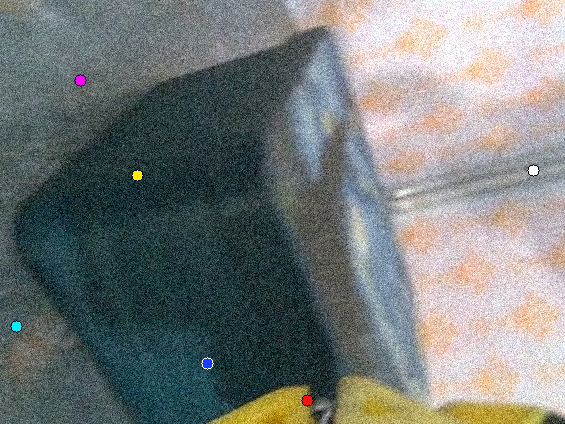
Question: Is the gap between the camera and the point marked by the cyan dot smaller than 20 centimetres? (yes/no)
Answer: yes

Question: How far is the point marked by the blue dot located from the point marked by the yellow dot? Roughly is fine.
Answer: around 6 centimetres

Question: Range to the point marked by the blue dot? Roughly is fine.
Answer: around 16 centimetres

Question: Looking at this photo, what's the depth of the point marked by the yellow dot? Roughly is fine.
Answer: around 15 centimetres

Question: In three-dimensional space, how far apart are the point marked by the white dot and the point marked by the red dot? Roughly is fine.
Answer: around 75 centimetres

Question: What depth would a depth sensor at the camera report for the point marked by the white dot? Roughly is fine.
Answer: around 75 centimetres

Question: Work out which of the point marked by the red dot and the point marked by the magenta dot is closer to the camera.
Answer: the point marked by the red dot

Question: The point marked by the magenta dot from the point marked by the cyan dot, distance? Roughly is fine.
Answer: around 9 centimetres

